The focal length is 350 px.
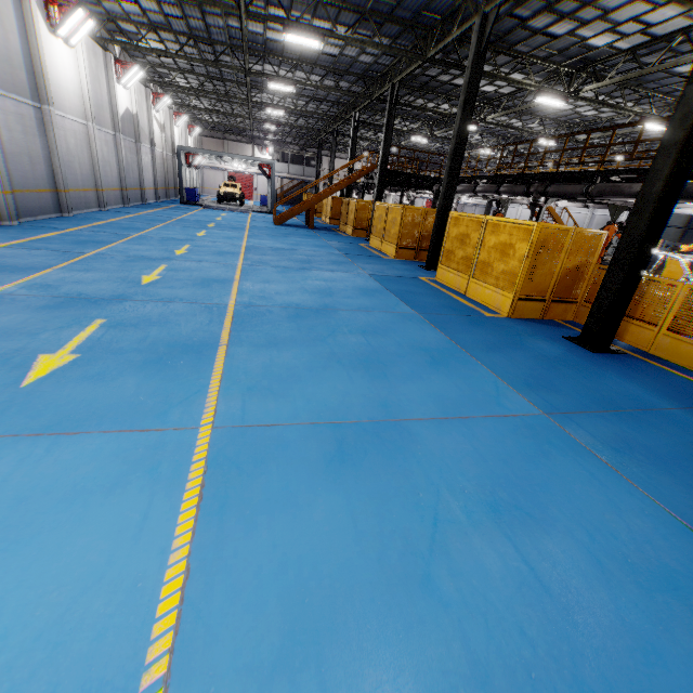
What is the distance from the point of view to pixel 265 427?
3.52 metres

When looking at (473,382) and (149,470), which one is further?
(473,382)

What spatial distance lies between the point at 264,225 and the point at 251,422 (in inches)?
814

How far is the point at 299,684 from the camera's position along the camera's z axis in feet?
5.61

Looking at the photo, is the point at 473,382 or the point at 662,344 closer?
the point at 473,382

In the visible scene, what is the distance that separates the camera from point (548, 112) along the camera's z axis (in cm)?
2344

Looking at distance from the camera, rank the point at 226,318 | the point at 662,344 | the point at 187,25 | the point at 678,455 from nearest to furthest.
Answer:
the point at 678,455, the point at 226,318, the point at 662,344, the point at 187,25

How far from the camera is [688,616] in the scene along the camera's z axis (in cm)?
226

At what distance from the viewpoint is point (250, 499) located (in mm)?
2684

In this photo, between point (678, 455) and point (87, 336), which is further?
point (87, 336)

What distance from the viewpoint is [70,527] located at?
7.55 ft

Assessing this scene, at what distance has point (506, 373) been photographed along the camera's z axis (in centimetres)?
548

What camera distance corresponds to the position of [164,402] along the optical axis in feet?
12.1

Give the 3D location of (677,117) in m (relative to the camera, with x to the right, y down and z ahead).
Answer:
(5.50, -3.81, 5.77)

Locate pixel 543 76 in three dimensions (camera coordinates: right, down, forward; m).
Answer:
(10.14, -13.94, 17.88)

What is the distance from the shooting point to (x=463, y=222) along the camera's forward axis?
10.5 meters

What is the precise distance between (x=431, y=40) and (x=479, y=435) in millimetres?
17714

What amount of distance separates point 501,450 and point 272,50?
2404cm

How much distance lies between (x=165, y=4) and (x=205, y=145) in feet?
136

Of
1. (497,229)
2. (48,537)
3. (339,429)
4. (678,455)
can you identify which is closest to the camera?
(48,537)

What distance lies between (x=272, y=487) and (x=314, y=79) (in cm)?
2781

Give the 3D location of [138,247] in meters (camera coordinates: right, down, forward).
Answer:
(-6.60, -3.14, 10.98)

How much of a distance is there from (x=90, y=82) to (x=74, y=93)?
229cm
